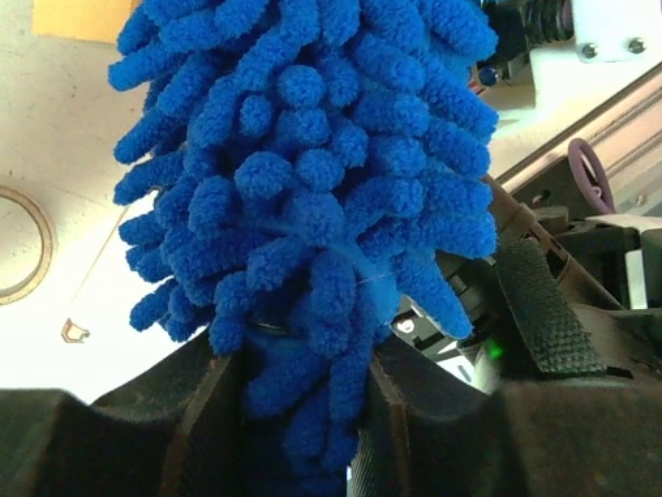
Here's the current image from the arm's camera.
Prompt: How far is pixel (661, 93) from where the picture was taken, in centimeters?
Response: Maybe 42.3 centimeters.

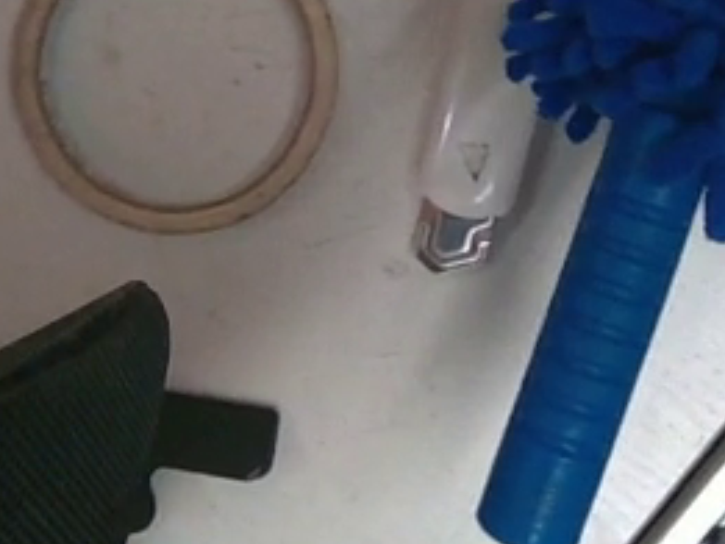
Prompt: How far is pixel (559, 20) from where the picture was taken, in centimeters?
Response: Maybe 21.5 centimeters.

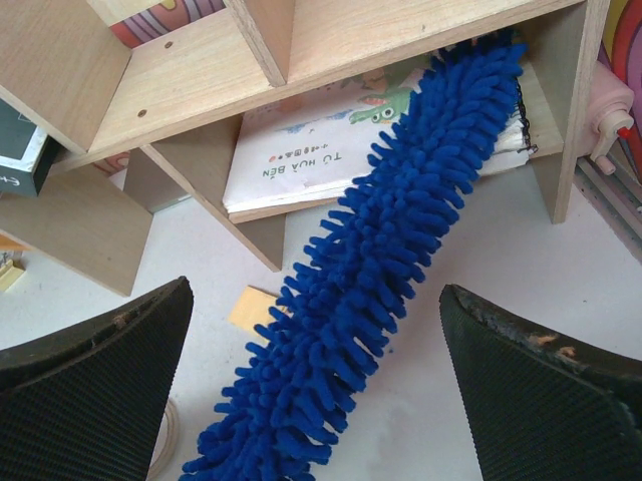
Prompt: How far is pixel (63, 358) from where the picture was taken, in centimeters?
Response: Maybe 7.7 centimeters.

